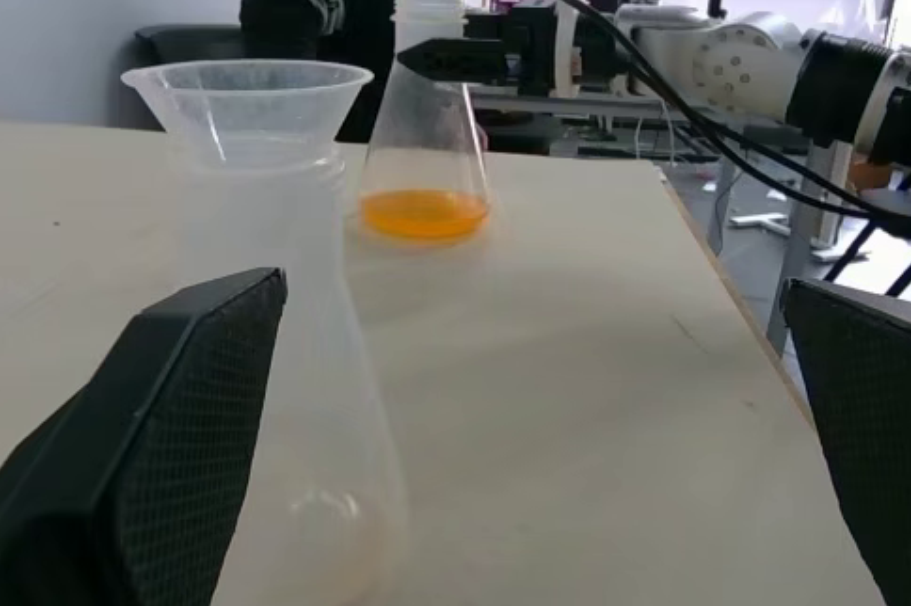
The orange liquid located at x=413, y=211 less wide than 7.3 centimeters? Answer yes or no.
yes

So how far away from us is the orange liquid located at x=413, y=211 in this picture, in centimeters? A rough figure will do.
It's roughly 45 centimeters from the lens.

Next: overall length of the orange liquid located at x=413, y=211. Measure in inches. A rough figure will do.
I'd put the orange liquid located at x=413, y=211 at 3 inches.

